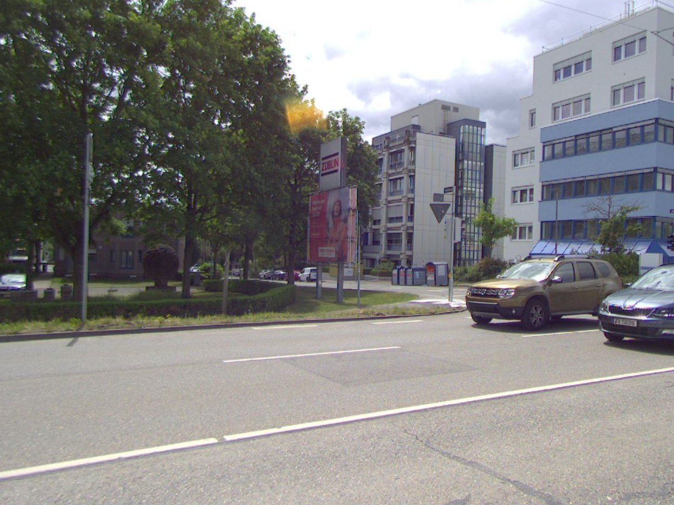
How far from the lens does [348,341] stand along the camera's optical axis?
9154 mm

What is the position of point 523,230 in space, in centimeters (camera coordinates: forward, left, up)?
(5305, -1900, 212)

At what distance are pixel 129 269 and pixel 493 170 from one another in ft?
162

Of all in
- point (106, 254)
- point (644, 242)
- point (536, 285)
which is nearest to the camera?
point (536, 285)

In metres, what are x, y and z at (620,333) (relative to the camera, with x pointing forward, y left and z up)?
(10.25, -5.59, -1.53)

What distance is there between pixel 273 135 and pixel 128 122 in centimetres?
925

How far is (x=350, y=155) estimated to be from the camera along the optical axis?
30.7 m

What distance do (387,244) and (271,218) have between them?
45.9 m

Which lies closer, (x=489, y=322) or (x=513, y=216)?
(x=489, y=322)

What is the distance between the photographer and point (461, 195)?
7510 centimetres

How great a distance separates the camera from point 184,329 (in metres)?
10.5

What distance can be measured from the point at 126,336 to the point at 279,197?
1536 cm

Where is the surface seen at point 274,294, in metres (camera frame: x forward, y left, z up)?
(19.57, 2.28, -1.49)

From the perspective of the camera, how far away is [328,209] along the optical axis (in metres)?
22.6

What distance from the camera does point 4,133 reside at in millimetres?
16019

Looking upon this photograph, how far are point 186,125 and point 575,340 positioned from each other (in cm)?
1518

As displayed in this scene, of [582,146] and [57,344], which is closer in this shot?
[57,344]

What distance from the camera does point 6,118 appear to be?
14.9 meters

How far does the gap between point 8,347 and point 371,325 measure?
6703 mm

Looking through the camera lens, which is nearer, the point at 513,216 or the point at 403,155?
the point at 513,216

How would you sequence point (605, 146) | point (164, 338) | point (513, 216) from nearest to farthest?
point (164, 338) < point (605, 146) < point (513, 216)

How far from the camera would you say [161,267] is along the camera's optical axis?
3032 cm

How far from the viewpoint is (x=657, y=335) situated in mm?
10151
